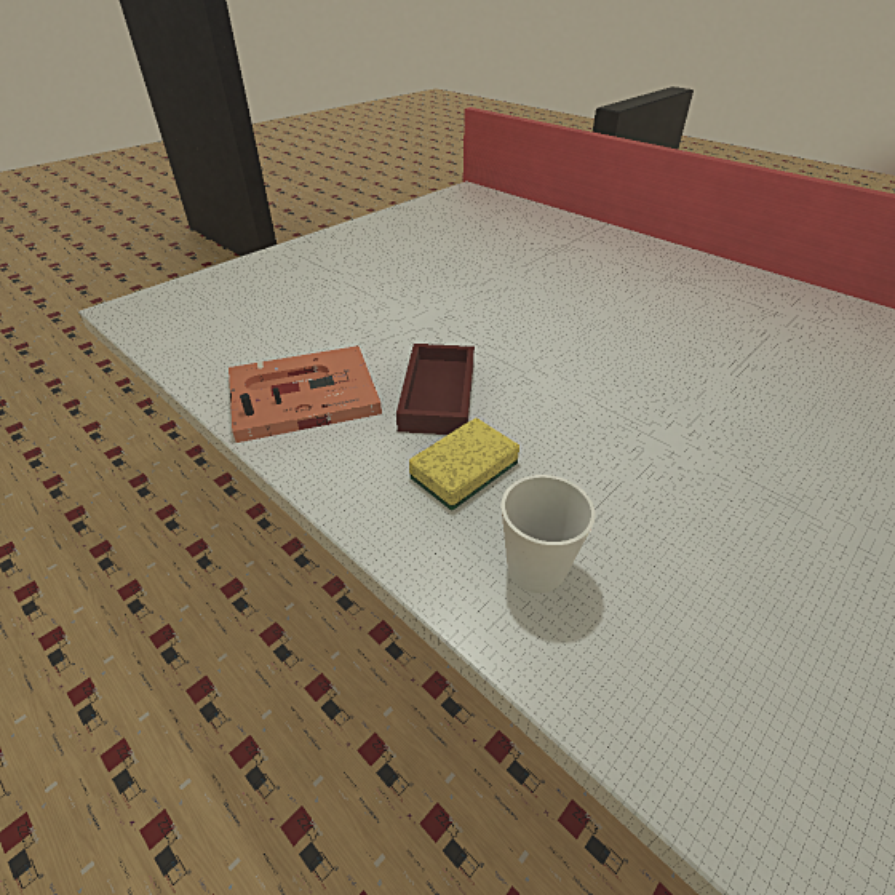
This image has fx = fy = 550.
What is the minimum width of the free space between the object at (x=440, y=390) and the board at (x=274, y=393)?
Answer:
~2 centimetres.
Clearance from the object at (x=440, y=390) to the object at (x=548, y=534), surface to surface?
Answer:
~15 centimetres.
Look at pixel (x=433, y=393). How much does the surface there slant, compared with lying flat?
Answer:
~0°.
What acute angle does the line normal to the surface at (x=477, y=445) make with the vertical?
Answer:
~0°.
